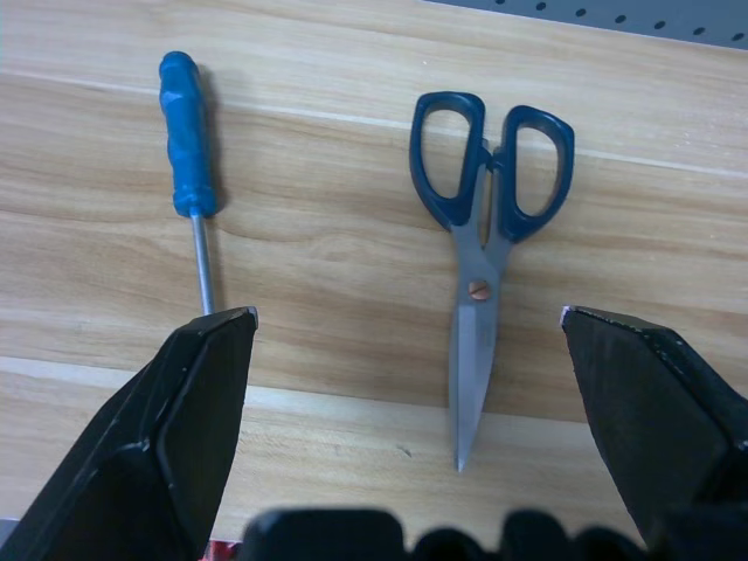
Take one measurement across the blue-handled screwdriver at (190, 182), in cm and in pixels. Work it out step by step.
Real size ≈ 1.8 cm
Endpoints: (172, 185), (213, 179)
Size in the image = √((213 - 172)² + (185 - 179)²) = 41 px
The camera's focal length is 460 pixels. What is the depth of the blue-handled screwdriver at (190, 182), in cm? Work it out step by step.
Depth = focal length · real size / size in the image = 460 · 1.8 / 41 = 20.2 cm
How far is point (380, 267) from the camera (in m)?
0.201
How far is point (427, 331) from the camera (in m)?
0.193
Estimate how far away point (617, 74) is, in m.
0.250
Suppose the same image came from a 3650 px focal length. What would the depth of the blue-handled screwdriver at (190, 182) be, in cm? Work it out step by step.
Depth = focal length · real size / size in the image = 3650 · 1.8 / 41 = 160.2 cm
